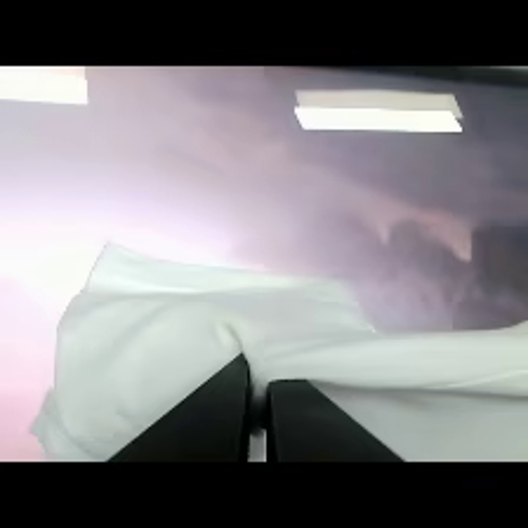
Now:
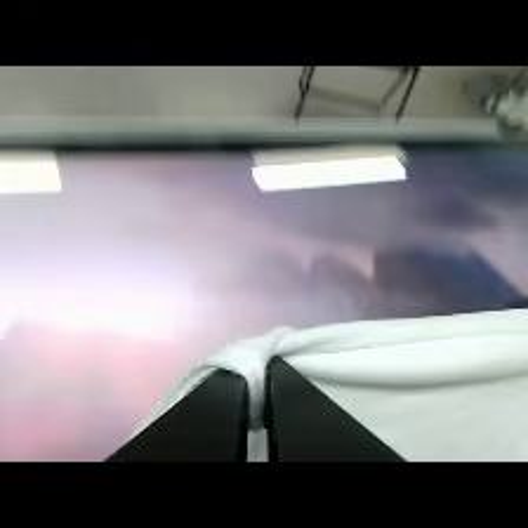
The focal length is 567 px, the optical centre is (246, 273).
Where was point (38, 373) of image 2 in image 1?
[21, 376]
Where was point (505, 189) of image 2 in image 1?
out of view
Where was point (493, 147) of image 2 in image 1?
out of view
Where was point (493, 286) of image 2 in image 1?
out of view
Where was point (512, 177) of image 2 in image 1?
out of view
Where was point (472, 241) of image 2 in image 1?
out of view
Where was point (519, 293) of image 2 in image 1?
out of view
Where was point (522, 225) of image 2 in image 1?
out of view
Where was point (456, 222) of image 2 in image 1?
out of view
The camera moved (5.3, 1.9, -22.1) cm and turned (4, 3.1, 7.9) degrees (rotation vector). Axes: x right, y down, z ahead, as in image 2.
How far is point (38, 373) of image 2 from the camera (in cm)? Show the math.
Match in image 1: (21, 376)
Lens distortion: small
Without the rotation = (21, 376) rotated by (-4, -3.1, -7.9) degrees = (0, 454)
Parallax in y = 454 − 373 = 81 px
Pixels from centre = 454 − 273 = 181 px
Depth = (focal length × move down − pixels from centre × move ahead) ÷ parallax = (567 × 1.9 − 181 × (-22.1)) ÷ 81 = (1077.3 − (-4000.1)) ÷ 81 = 5077.4 ÷ 81 = 62.7 cm
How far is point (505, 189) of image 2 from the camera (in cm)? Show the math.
Match in image 1: out of view, so can't triangulate
Depth ≈ 104.0 cm
